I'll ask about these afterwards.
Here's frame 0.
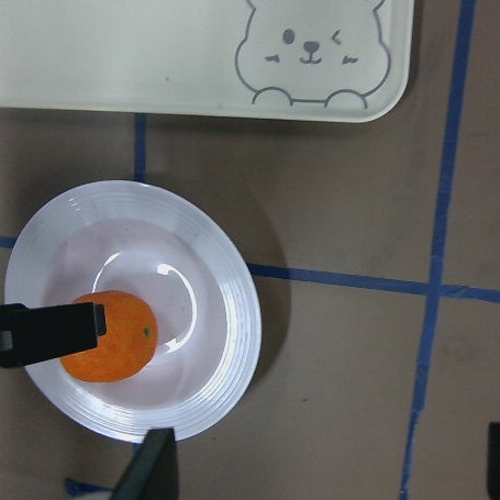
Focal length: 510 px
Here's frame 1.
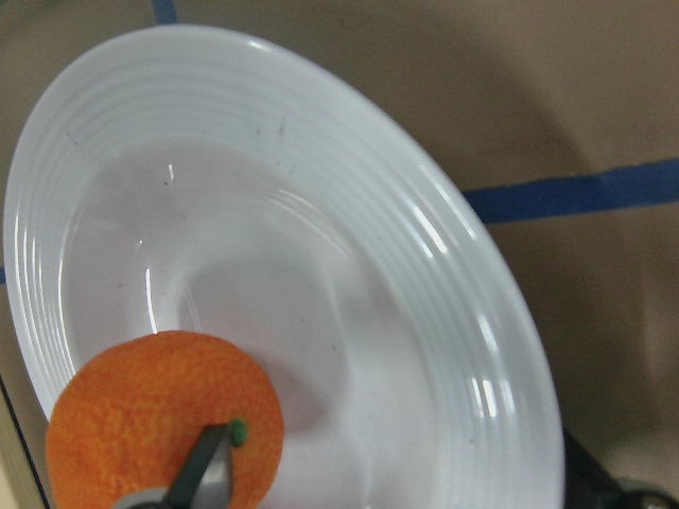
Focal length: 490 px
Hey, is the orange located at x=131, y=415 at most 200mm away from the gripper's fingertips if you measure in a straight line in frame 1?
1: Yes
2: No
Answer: 1
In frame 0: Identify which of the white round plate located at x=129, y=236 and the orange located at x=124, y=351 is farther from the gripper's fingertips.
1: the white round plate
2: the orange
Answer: 1
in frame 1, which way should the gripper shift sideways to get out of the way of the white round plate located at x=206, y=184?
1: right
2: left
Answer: 1
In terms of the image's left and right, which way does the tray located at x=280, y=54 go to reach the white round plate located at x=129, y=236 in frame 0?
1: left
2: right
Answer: 1
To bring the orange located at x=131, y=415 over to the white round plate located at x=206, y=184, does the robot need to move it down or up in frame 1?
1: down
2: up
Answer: 2
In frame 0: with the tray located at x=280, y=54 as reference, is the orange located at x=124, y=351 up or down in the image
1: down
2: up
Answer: 1
